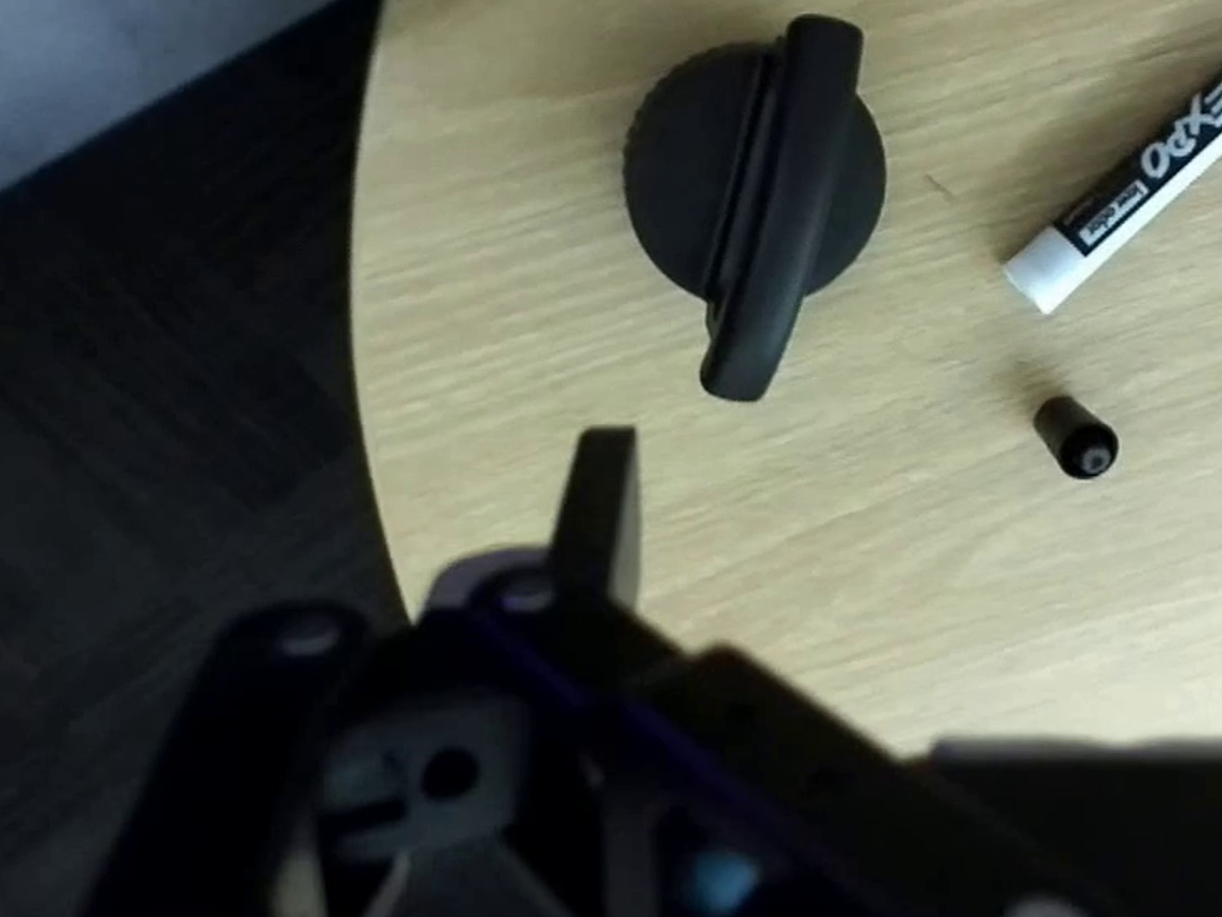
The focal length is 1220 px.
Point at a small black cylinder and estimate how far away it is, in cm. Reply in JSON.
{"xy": [1077, 433], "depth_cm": 35.3}
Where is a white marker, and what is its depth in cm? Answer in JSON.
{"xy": [1077, 244], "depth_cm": 33.8}
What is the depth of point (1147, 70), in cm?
34.2
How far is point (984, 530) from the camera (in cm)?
38.6
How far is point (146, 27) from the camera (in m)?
0.230
